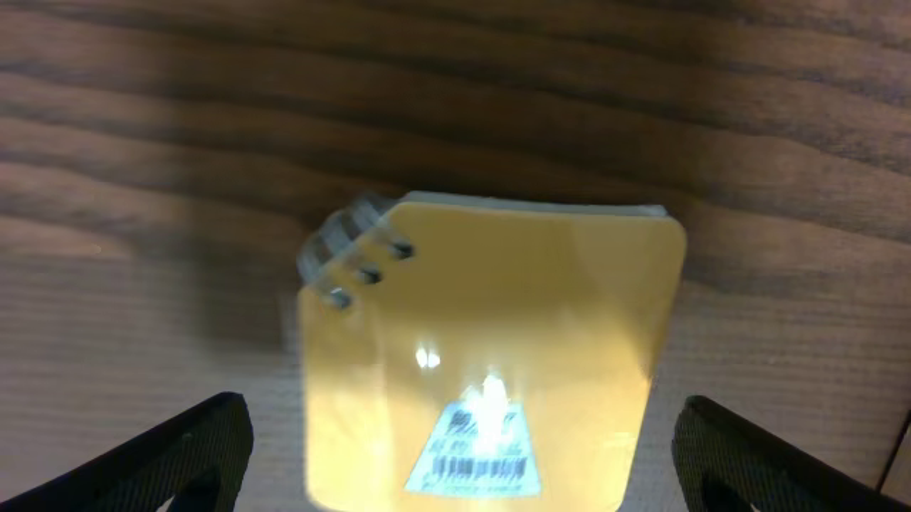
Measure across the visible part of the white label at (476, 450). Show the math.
Real size ~ 2.5 cm
Opposite edges: (423, 450), (531, 450)
Size in pixels = 531 - 423 = 108 px
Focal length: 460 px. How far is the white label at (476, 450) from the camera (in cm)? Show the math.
Distance = focal length * real size / size in pixels = 460 * 2.5 / 108 = 10.6 cm
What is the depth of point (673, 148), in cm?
10.2
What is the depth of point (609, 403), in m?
0.10
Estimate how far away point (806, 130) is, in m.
0.10
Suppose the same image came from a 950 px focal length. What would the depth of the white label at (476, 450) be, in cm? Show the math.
Distance = focal length * real size / size in pixels = 950 * 2.5 / 108 = 22.0 cm
